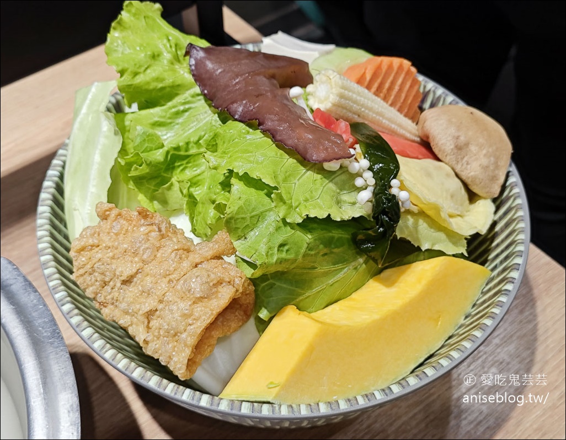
Which one is closer to the lens, the orange carrot at <390, 82> or the brown mushroom slice at <264, 97>, in this image?
A) the brown mushroom slice B) the orange carrot
Answer: A
Which one is closer to the lens, the baby corn or the fried tofu skin roll, in this image?
A) the fried tofu skin roll B) the baby corn
Answer: A
Looking at the picture, what's the actual width of the brown mushroom slice at <264, 97>?
A) 6.6 centimetres B) 3.7 centimetres
Answer: B
what is distance of the tomato slice at <409, 148> to the camera
A) 58.2 centimetres B) 34.0 centimetres
Answer: B
how far away is the green vegetable at <90, 157> from the camera in this shot
A) 34.3 centimetres B) 70.8 centimetres
Answer: A
Set the gripper width for the baby corn: how wide is it?
Answer: 1.7 centimetres
Does the fried tofu skin roll stretch wider than 2 centimetres?
A) No B) Yes
Answer: B
